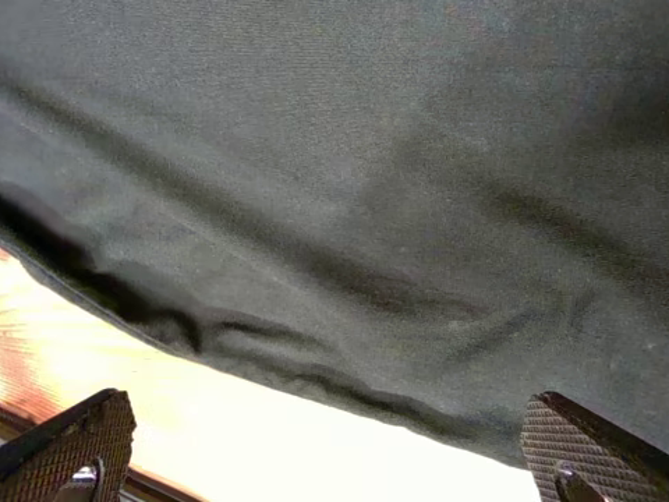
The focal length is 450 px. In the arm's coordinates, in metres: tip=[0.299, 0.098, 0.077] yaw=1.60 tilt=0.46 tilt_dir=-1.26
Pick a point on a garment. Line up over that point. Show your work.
Garment: at (410, 207)
Going straight down, the gripper lands at: (433, 232)
Error right in the picture: about -0.010 m
Error up in the picture: about 0.007 m
Picture right, in the arm's axes = (cos(yaw), sin(yaw)) = (cos(1.60), sin(1.60)) = (-0.029, 1.000)
Picture up, in the arm's axes = (-sin(yaw), cos(yaw)) = (-1.000, -0.029)
Move = error right * picture right + error up * picture up = -0.010 * (-0.029, 1.000) + 0.007 * (-1.000, -0.029) = (-0.007, -0.010) m
New position = tip + move = (0.299, 0.098) + (-0.007, -0.010) = (0.292, 0.088) m
Distance to move = sqrt((-0.007)^2 + (-0.010)^2) = 0.012 m
Already lined up (within 0.02 m)? 0.012 < 0.02, so yes
